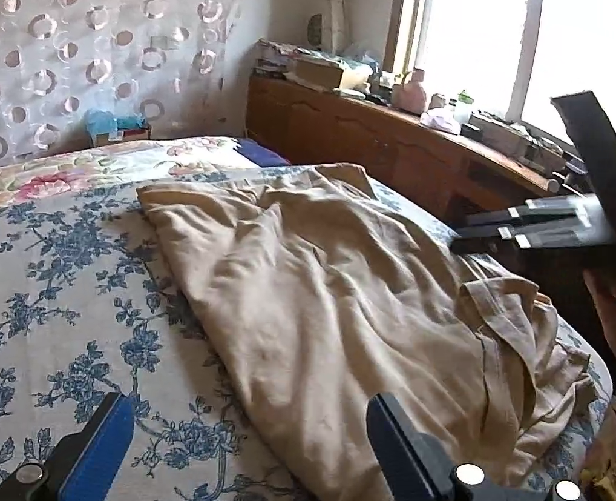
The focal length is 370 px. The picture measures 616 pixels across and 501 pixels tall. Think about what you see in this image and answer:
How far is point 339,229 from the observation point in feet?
1.050

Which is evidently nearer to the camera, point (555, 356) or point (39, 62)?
point (555, 356)

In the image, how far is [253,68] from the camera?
2.191m

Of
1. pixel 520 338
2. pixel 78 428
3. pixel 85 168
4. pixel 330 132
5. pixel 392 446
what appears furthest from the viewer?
pixel 330 132

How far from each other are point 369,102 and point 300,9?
3.345ft

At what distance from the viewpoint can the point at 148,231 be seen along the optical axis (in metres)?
0.304

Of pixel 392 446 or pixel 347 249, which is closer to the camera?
pixel 392 446

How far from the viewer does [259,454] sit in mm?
157

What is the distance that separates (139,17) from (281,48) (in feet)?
2.719

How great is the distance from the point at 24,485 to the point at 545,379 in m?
0.295

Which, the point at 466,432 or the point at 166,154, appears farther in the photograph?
the point at 166,154

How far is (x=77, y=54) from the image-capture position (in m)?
1.486

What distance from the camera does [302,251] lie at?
29.0 cm

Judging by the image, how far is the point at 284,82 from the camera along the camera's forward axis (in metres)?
2.005

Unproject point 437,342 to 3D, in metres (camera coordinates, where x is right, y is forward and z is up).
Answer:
(0.081, 0.217, -0.054)

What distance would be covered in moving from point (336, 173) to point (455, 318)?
0.242 m

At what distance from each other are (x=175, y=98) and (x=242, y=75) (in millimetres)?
461

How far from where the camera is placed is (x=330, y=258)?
0.954 feet

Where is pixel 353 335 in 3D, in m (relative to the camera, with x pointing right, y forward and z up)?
(0.027, 0.217, -0.049)

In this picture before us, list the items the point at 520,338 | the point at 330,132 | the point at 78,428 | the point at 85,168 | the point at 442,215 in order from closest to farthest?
the point at 78,428 < the point at 520,338 < the point at 85,168 < the point at 442,215 < the point at 330,132

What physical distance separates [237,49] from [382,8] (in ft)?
2.967

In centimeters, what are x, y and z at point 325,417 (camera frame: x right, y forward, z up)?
(1.0, 16.5, -7.8)

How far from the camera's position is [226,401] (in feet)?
0.585
